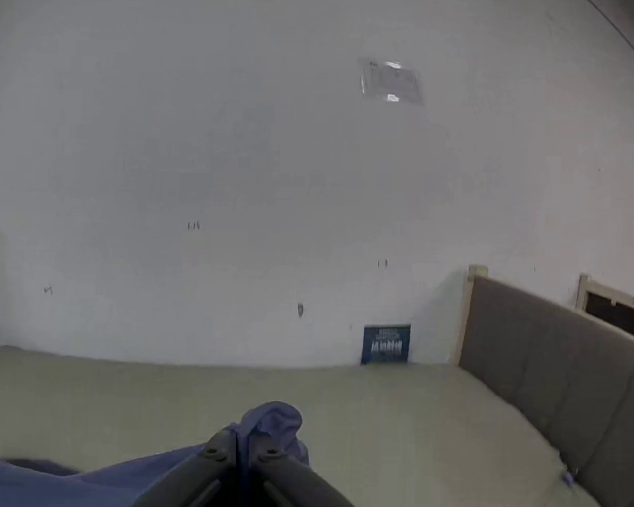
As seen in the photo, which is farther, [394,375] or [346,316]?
[346,316]

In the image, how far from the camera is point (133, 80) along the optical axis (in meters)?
0.780

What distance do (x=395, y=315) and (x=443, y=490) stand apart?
63.7 cm

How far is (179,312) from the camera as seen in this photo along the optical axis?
34.56 inches

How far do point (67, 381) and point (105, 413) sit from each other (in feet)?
0.887

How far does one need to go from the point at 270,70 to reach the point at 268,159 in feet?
1.038

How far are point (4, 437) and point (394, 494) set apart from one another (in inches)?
34.03

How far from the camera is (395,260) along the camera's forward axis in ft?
3.197

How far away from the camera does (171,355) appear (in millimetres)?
881

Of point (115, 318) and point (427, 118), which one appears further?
point (427, 118)

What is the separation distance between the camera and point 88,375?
2.242ft

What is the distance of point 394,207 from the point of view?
0.957m

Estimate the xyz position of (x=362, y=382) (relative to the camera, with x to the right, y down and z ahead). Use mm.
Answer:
(148, 371, 808)

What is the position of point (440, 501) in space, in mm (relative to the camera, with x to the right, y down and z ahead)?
(244, 398, 360)

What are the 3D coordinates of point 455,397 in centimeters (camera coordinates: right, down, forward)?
(40.4, 36.8, 70.3)

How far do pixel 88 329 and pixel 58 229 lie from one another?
39.9 centimetres

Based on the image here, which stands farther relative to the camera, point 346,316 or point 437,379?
point 346,316

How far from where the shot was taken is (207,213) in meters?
0.868

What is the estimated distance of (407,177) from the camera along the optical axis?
3.135 ft

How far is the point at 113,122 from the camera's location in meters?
0.783

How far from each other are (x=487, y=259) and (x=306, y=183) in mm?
728
